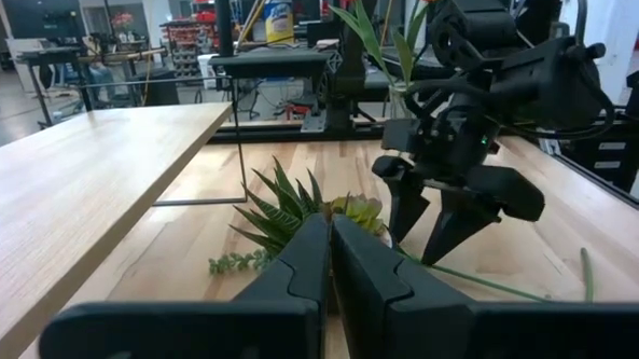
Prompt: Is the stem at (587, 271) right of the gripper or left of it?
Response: Right.

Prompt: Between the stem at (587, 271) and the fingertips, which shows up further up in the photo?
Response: The fingertips.

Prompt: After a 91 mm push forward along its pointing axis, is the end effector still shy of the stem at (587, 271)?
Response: Yes.

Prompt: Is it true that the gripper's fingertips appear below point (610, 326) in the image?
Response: No.

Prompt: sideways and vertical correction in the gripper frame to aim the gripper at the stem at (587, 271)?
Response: 285 mm right, then 163 mm down.

